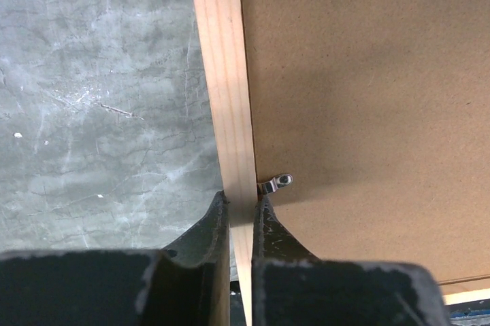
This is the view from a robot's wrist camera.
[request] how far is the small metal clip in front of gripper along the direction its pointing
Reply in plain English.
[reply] About 0.3 inches along the axis.
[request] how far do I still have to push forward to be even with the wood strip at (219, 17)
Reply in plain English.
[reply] Something like 0.9 inches.
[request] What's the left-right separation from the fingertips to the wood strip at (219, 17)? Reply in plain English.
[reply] Should be 0.3 inches left.
